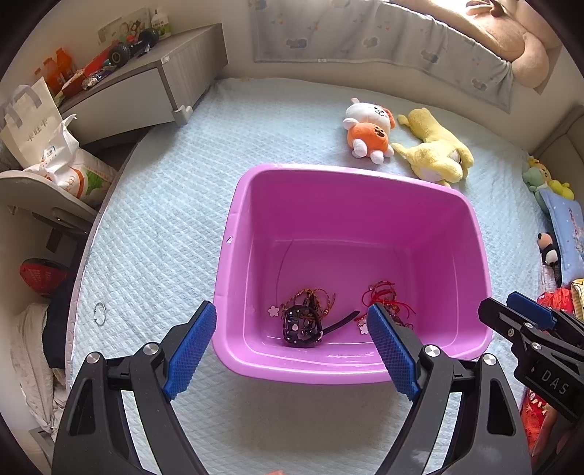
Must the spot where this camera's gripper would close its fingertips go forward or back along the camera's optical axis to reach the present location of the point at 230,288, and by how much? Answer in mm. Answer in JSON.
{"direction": "forward", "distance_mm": 95}

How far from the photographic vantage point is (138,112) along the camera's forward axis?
1.453 feet

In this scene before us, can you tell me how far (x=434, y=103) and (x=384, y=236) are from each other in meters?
0.790

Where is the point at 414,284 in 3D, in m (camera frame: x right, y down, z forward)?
(0.250, 0.082, 0.407)

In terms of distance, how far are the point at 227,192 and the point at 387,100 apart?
2.335ft

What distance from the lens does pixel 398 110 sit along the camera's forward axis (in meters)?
0.657

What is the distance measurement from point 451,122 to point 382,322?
0.988 metres

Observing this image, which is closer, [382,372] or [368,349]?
[382,372]

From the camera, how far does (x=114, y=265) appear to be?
404 mm

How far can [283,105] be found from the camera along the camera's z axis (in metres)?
0.621

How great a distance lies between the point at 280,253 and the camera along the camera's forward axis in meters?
0.433

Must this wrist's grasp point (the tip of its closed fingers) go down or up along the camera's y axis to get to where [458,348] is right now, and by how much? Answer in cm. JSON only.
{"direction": "down", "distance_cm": 10.5}

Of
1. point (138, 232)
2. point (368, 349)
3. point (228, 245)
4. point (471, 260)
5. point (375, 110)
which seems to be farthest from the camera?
point (375, 110)

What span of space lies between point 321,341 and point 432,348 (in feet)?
1.065

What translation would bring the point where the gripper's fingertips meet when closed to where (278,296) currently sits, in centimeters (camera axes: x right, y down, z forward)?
(-2.4, 6.0, 27.0)

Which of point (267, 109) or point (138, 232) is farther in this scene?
point (267, 109)

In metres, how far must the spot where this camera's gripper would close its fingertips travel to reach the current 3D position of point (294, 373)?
0.104

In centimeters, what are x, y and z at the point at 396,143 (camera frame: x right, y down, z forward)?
(29.6, -28.6, 54.0)

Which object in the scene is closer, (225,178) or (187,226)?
(187,226)

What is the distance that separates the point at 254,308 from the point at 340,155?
428mm

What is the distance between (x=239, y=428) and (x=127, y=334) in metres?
0.297

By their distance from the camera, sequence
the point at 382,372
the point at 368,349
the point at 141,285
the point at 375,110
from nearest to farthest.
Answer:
the point at 382,372 → the point at 368,349 → the point at 141,285 → the point at 375,110

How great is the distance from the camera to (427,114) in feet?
1.765

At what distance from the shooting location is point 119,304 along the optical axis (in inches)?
14.68

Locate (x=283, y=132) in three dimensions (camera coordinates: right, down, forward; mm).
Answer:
(-25, -309, 565)

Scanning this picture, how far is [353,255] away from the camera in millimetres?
431

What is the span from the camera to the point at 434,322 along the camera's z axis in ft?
1.071
